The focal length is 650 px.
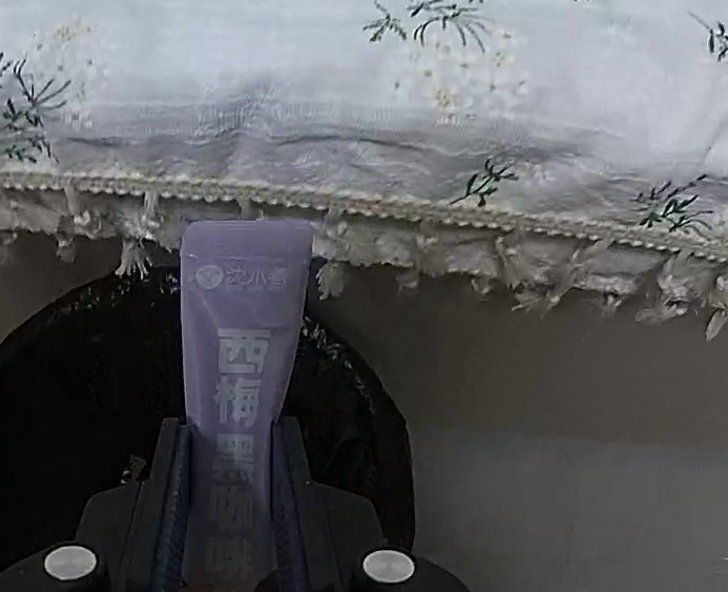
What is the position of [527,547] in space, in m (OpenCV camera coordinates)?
(0.263, 0.379, 0.923)

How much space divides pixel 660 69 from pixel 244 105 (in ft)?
0.41

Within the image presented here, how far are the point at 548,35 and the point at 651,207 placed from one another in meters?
0.06

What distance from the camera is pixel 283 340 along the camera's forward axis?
0.13m

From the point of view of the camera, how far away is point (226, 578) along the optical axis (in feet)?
0.38

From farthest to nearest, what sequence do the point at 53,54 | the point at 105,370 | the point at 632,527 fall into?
the point at 632,527, the point at 105,370, the point at 53,54

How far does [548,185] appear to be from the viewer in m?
0.18

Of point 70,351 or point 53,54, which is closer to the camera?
point 53,54

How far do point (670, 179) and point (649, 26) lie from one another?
5.1 cm

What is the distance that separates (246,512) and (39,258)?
325 millimetres

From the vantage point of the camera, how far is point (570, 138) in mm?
170

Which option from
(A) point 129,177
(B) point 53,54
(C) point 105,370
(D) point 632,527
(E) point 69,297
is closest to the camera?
(B) point 53,54

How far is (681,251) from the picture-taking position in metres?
0.20

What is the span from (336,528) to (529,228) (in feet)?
0.45

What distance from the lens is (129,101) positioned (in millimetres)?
167

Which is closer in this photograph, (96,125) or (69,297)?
(96,125)

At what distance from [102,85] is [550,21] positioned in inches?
5.26

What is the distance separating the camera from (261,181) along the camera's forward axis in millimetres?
193

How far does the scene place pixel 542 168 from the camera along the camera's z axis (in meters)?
0.18

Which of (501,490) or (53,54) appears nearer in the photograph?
(53,54)

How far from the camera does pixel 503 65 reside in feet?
0.55

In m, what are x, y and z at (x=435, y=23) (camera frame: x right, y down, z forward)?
(0.022, -0.075, 0.169)

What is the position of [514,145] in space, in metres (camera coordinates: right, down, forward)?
(0.043, -0.041, 0.174)
